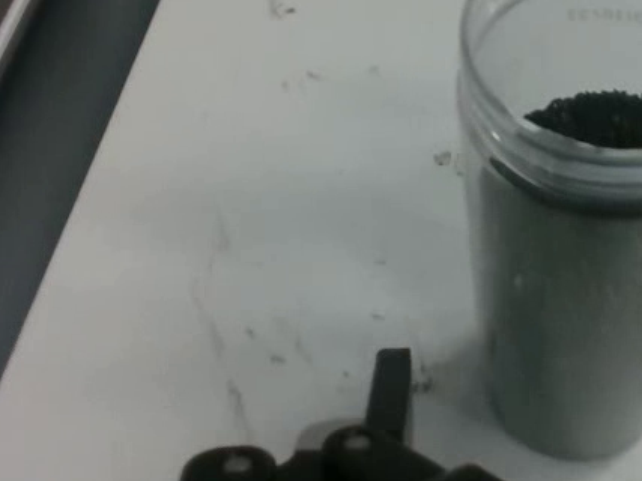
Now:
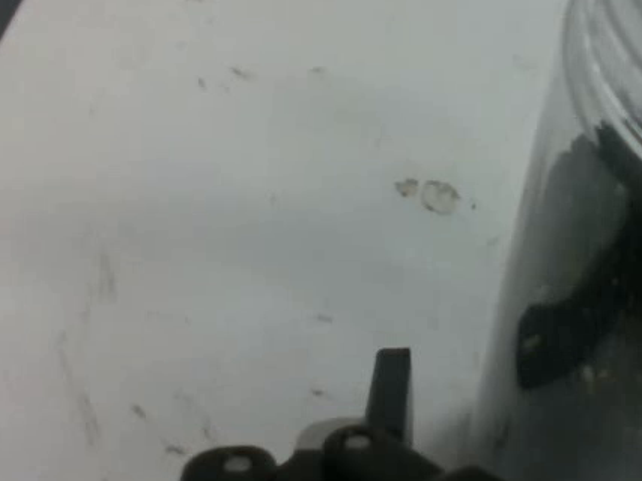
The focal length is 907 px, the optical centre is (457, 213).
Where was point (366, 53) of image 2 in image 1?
[411, 52]
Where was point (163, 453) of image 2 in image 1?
[268, 361]
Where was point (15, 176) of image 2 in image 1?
[154, 166]
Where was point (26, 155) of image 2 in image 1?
[160, 150]
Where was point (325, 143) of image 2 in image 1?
[380, 128]
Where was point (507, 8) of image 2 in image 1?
hidden
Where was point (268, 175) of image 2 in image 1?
[337, 155]
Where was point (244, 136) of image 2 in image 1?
[318, 125]
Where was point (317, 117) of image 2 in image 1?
[373, 107]
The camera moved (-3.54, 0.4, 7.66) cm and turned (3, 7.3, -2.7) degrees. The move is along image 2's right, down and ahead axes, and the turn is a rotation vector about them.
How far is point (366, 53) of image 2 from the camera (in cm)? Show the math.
Match in image 1: (411, 52)
Lens distortion: small
Without the rotation = (411, 52) rotated by (-3, -7.3, 2.7) degrees = (301, 94)
Shift in x = 301 - 366 = -65 px
Pixels from centre = 301 - 457 = -156 px
Depth = (focal length * move right - pixels from centre * move ahead) / shift = (907 * (-3.54) - (-156) * 7.66) / (-65) = (-3210.78 - (-1194.96)) / (-65) = -2015.82 / (-65) = 31.0 cm
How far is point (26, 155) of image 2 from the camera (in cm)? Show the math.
Match in image 1: (160, 150)
Lens distortion: small
Without the rotation = (160, 150) rotated by (-3, -7.3, 2.7) degrees = (29, 178)
Shift in y = 178 - 155 = 23 px
Pixels from centre = 178 - 213 = -35 px
Depth = (focal length * move down - pixels from centre * move ahead) / shift = (907 * 0.4 - (-35) * 7.66) / 23 = (362.8 - (-268.1)) / 23 = 630.9 / 23 = 27.4 cm
